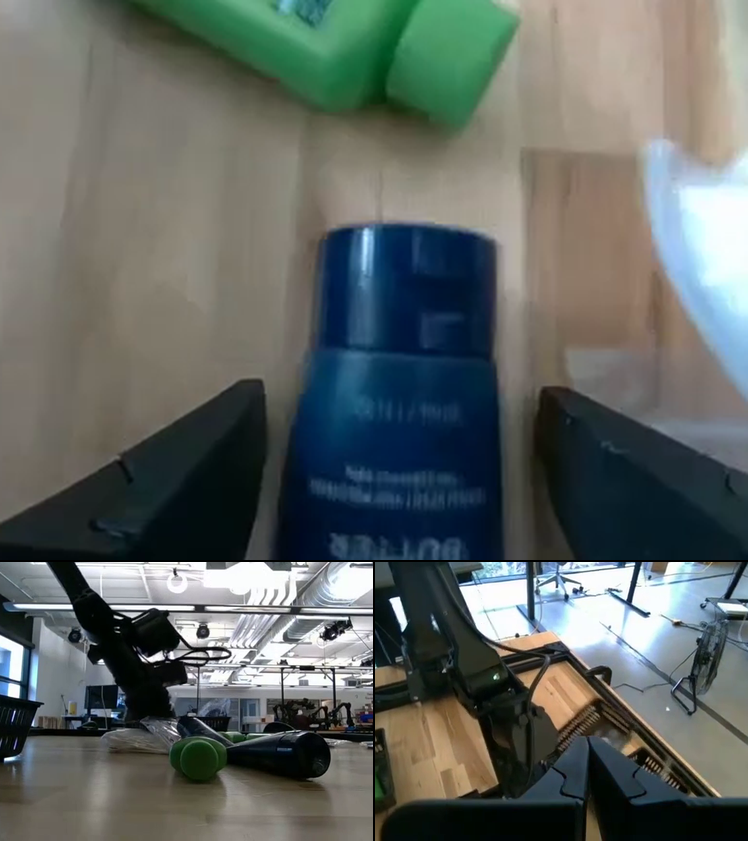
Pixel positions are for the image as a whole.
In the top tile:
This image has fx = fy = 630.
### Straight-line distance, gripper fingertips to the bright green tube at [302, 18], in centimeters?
~7.2 centimeters.

